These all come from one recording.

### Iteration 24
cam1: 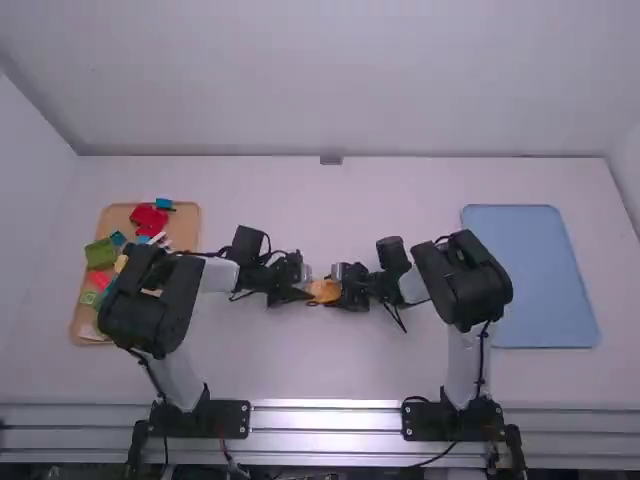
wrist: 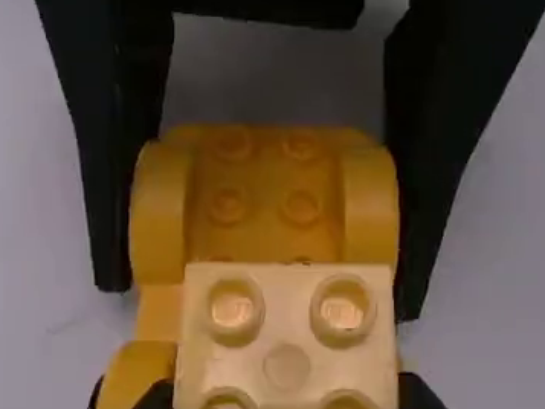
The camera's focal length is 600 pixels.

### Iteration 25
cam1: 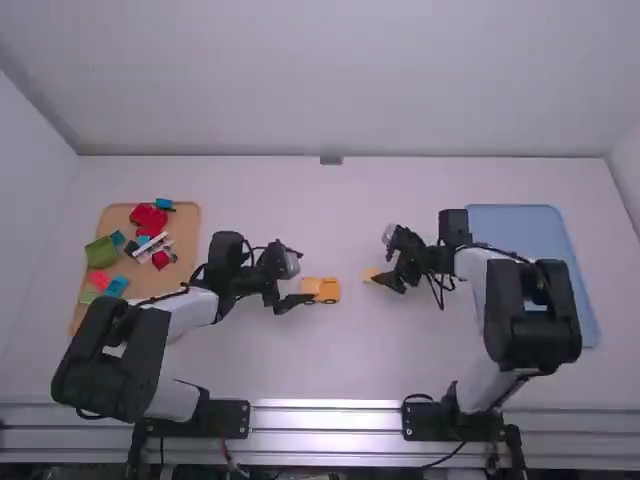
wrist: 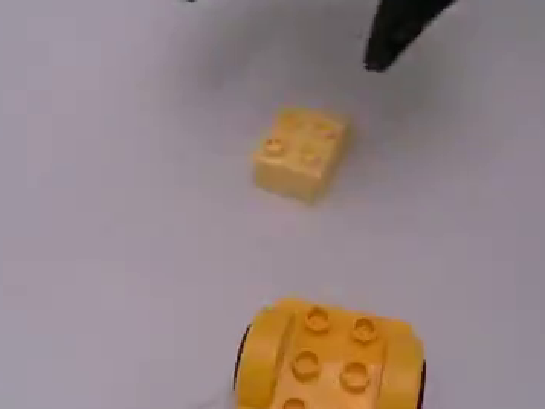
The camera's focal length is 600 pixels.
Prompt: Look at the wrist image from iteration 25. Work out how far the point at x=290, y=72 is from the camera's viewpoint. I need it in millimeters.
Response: Roughly 321 mm.

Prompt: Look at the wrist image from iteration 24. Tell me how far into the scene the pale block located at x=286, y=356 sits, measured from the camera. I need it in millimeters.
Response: Roughly 86 mm.

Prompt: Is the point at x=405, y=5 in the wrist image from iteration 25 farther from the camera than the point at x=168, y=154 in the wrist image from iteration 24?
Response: Yes.

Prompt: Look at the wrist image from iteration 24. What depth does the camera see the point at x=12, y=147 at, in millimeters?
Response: Roughly 165 mm.

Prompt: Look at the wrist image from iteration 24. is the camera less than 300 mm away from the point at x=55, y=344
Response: Yes.

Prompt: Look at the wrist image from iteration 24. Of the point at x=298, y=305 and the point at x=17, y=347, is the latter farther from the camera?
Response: Yes.

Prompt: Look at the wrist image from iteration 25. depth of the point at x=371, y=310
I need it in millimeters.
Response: Roughly 230 mm.

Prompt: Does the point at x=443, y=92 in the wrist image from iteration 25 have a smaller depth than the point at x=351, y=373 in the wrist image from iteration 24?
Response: No.

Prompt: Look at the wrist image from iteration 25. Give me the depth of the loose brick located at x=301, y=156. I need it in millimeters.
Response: Roughly 256 mm.

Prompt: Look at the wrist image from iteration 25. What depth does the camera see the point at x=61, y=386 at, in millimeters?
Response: Roughly 217 mm.

